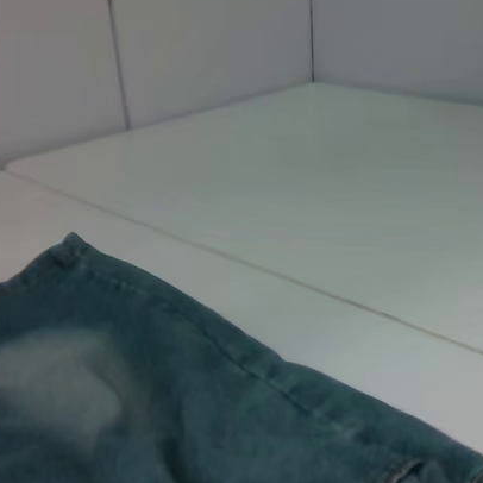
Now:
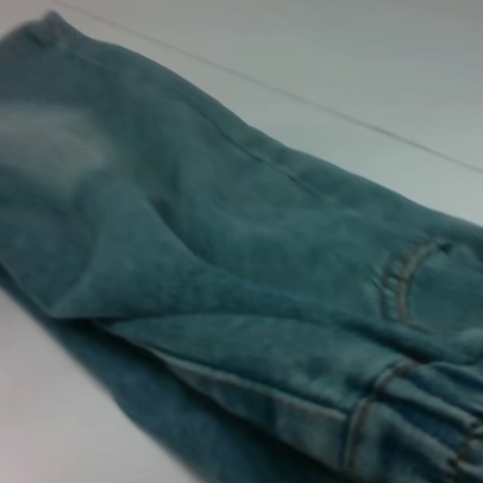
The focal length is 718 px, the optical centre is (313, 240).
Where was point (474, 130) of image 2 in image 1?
[450, 300]
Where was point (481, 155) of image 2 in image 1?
[456, 329]
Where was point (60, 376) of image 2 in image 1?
out of view
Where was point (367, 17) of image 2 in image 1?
[357, 174]
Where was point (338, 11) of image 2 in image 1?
[331, 171]
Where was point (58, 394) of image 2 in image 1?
out of view
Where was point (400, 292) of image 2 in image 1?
out of view
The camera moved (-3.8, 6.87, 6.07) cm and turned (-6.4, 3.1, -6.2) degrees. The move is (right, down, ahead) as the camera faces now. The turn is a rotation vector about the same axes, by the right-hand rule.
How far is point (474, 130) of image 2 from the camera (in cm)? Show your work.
Same point in image 1: (450, 300)
Lens distortion: small
With the camera's turn undone = (450, 300) rotated by (6.4, -3.1, 6.2) degrees = (407, 232)
Shift in y = 232 - 130 = 102 px
Pixels from centre = 232 - 240 = -8 px
Depth = (focal length · move down - pixels from centre · move ahead) / shift = (718 · 6.87 - (-8) · 6.07) / 102 = (4932.66 - (-48.56)) / 102 = 4981.22 / 102 = 48.8 cm
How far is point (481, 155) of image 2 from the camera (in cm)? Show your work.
Same point in image 1: (456, 329)
Lens distortion: small
With the camera's turn undone = (456, 329) rotated by (6.4, -3.1, 6.2) degrees = (409, 261)
Shift in y = 261 - 155 = 106 px
Pixels from centre = 261 - 240 = 21 px
Depth = (focal length · move down - pixels from centre · move ahead) / shift = (718 · 6.87 - 21 · 6.07) / 106 = (4932.66 - 127.47) / 106 = 4805.19 / 106 = 45.3 cm
